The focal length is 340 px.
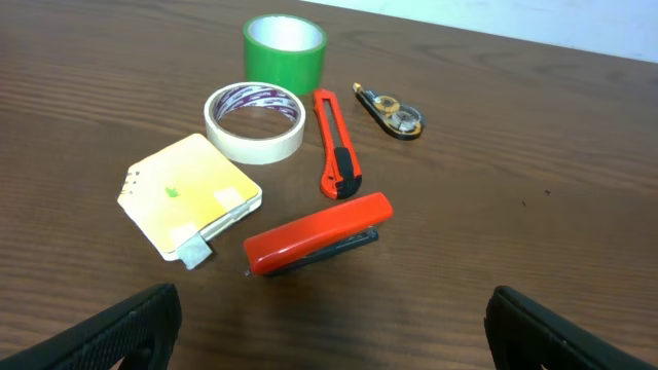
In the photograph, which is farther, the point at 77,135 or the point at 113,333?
the point at 77,135

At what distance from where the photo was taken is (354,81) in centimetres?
40.6

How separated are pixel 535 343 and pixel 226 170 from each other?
221mm

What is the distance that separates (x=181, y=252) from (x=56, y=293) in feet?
0.25

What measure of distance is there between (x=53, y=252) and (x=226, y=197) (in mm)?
116

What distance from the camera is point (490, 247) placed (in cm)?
27.8

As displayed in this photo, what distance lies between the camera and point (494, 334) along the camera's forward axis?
0.301 ft

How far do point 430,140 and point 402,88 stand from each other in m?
0.09

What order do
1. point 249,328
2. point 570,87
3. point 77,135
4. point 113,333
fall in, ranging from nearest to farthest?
1. point 113,333
2. point 249,328
3. point 77,135
4. point 570,87

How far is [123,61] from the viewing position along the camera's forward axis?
0.36 metres

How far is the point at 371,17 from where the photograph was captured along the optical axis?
0.53m

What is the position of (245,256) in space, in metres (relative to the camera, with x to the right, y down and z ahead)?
(-0.062, 0.052, 0.240)

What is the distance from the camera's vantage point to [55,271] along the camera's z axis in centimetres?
21.0

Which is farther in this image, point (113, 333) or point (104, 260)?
point (104, 260)

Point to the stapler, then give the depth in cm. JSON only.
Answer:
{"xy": [317, 233], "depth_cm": 23.3}

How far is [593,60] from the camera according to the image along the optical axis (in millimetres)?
567

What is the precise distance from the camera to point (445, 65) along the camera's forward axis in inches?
18.60

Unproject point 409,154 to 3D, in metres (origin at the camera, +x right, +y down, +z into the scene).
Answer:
(0.080, -0.030, 0.340)
